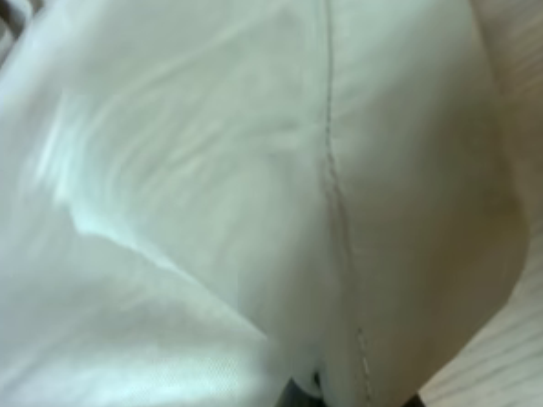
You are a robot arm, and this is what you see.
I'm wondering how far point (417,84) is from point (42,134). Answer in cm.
Approx. 19.0 cm

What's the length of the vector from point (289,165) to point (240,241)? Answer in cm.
Approx. 4.3 cm

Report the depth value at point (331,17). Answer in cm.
Approx. 26.7 cm

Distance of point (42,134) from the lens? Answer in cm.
Approx. 31.6 cm

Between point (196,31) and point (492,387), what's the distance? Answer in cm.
Approx. 23.0 cm

